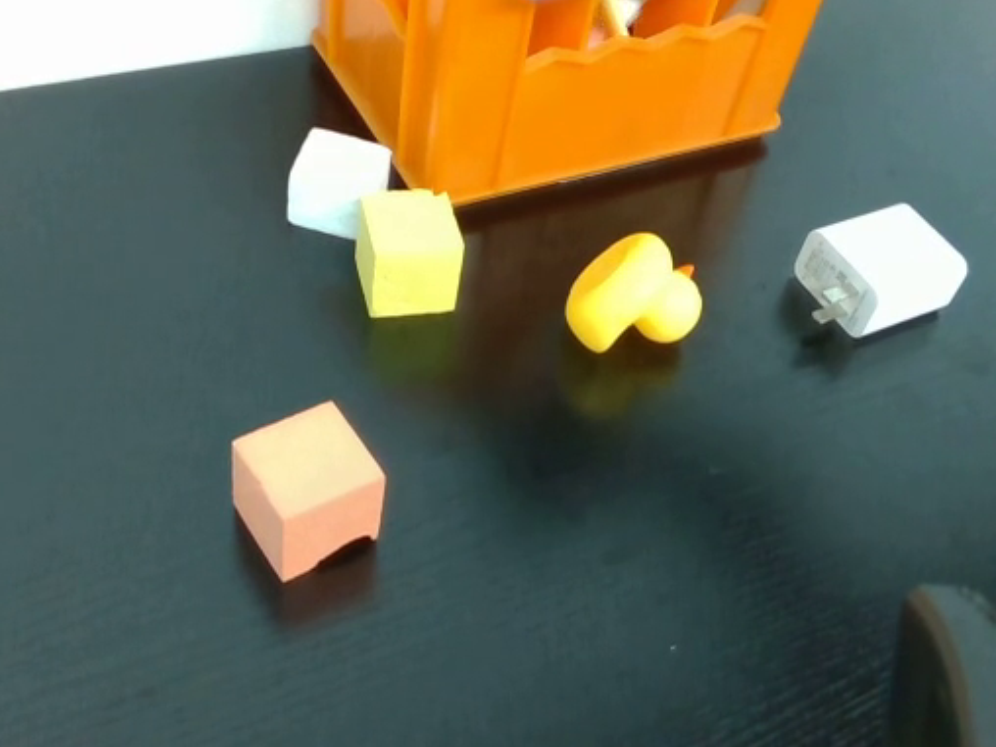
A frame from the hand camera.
Prompt: To line the white charger near x=879, y=269 up vertically with the orange cube near x=308, y=483 in the picture, must the white charger near x=879, y=269 slide to the right?
Response: No

Prompt: With only leftward moves allowed in the camera's view, which of the white charger near x=879, y=269 or the orange cube near x=308, y=483 should be moved to close the gap between them?
Response: The white charger

Prompt: If a gradient fades the image to black at its top edge, which of the orange cube near x=308, y=483 or the white charger near x=879, y=269 would be dimmed more?
Response: The white charger

Prompt: Suppose the picture is drawn on a screen starting at its top row. Which shows up first, the orange cube near x=308, y=483 or the white charger near x=879, y=269?
Response: The white charger

